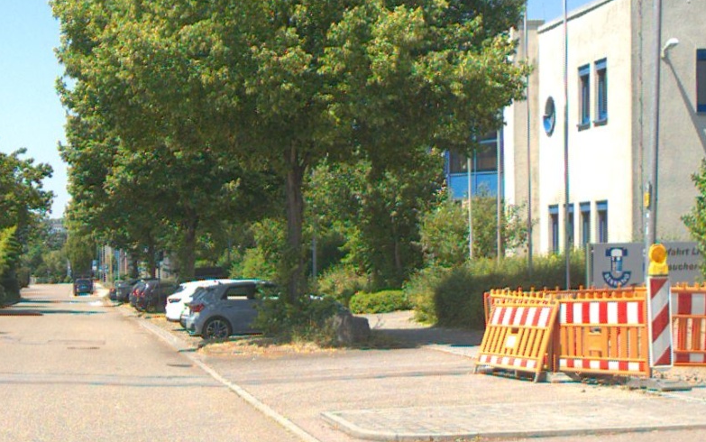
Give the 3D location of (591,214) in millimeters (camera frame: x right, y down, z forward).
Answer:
(6156, -160, 38901)

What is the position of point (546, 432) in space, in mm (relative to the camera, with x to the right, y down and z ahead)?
(1794, 1885, 13807)

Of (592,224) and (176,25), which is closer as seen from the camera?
(176,25)

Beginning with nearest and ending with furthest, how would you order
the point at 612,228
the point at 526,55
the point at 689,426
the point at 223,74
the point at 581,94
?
the point at 689,426, the point at 223,74, the point at 526,55, the point at 612,228, the point at 581,94

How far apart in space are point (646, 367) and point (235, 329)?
1586 centimetres

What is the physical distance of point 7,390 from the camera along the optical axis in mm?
20634

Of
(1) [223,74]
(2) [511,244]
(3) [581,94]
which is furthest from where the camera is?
(2) [511,244]

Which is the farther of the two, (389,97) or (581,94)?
(581,94)

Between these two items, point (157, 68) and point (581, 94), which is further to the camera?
point (581, 94)

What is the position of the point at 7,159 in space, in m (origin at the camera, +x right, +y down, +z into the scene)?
(-17.76, -3.09, 73.87)

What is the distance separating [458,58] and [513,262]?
9147mm

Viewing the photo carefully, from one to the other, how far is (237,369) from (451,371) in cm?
464

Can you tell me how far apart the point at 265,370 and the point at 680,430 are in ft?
38.3

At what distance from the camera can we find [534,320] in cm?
2075

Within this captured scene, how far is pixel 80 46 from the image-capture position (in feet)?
104

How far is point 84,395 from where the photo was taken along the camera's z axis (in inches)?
788

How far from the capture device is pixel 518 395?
1820cm

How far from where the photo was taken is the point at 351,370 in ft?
77.8

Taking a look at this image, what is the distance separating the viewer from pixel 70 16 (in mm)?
31096

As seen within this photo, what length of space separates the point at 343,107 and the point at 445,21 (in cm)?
415

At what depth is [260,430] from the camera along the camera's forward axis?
1552 centimetres

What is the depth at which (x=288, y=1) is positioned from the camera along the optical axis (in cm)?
2880

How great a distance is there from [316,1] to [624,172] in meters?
11.2
